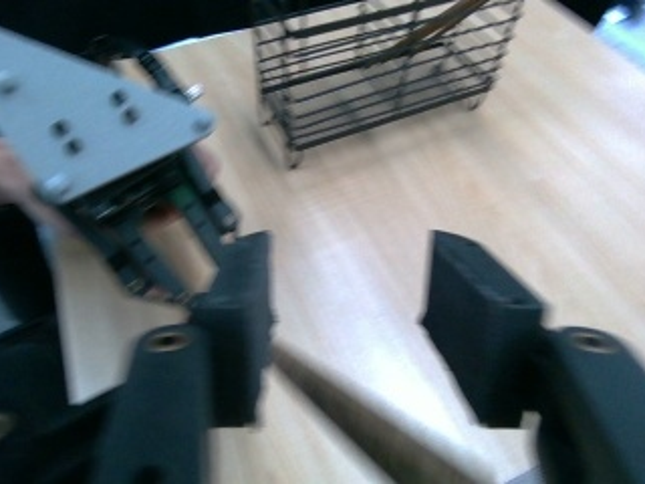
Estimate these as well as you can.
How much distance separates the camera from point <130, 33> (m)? Close to 1.177 m.
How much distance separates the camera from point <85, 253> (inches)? About 13.1 in from the camera.
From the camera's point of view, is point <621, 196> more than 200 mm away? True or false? True.
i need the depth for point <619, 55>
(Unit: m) Point <619, 55> sits about 0.486 m away.
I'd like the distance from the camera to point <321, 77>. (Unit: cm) The depth is 41.9 cm.
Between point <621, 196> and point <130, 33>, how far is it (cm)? About 124.1 cm, straight-line.
